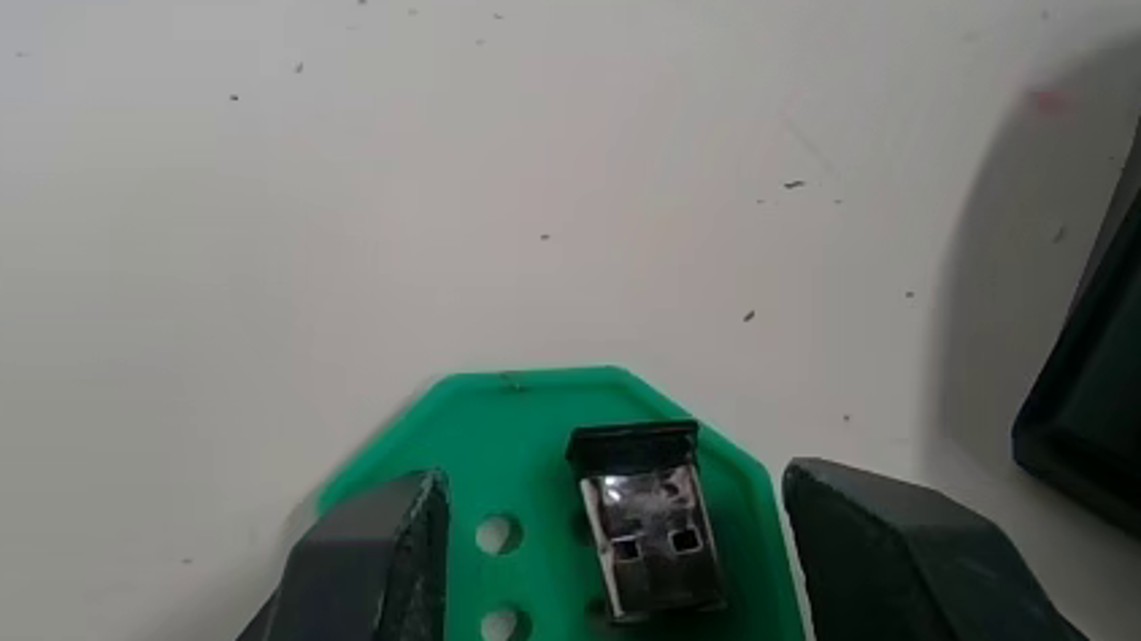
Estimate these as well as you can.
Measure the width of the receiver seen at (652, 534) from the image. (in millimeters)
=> 11 mm, roughly.
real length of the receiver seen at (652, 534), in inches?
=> Around 0.8 in, longest side.
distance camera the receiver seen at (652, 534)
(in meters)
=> 0.104 m or so.
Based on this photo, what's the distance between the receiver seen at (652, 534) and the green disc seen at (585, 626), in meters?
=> The distance is about 0.011 m.
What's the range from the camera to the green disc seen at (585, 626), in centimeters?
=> 10.2 cm or so.
